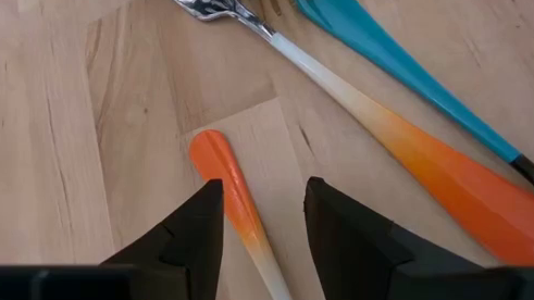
If a printer prints this photo starting from its top edge, which of the orange-handled fork at <367, 112> or the blue handle at <389, 58> gets printed first?
the blue handle

Which of the blue handle at <389, 58> or the orange-handled fork at <367, 112> leaves more empty space between itself and the top of the image?
the orange-handled fork

